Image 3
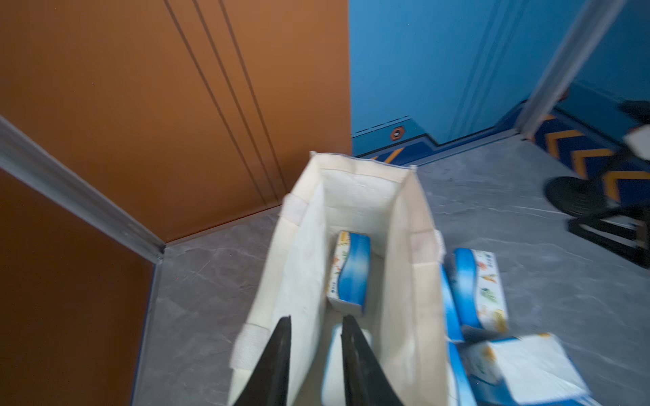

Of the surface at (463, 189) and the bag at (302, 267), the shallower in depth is the bag at (302, 267).
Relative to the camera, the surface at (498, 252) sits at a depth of 20.6 in.
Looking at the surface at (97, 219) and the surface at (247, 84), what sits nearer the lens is the surface at (247, 84).
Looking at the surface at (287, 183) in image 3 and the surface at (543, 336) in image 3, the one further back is the surface at (287, 183) in image 3.
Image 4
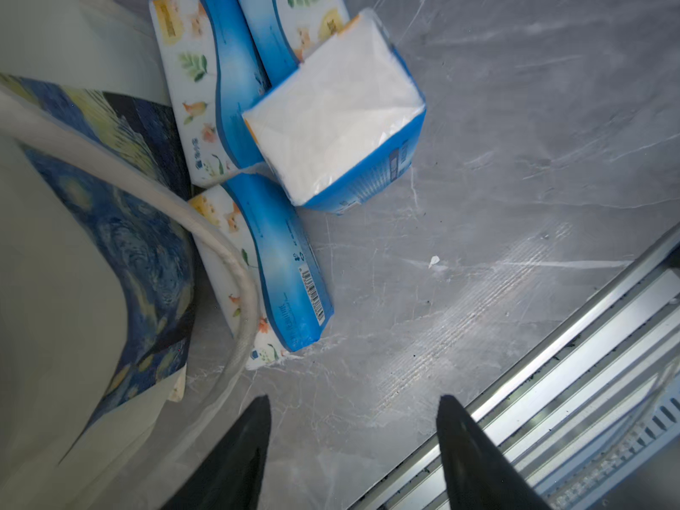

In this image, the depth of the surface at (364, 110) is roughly 6.1 in.
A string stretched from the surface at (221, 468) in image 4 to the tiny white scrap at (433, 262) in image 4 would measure 9.7 in.
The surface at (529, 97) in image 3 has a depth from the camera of 27.0 in.
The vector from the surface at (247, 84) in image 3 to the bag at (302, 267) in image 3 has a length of 13.4 in.
